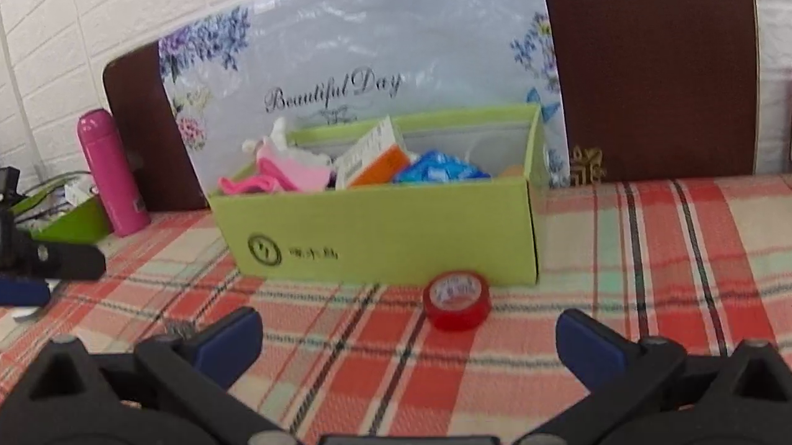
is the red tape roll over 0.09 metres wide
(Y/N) N
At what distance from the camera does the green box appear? About 0.340 metres
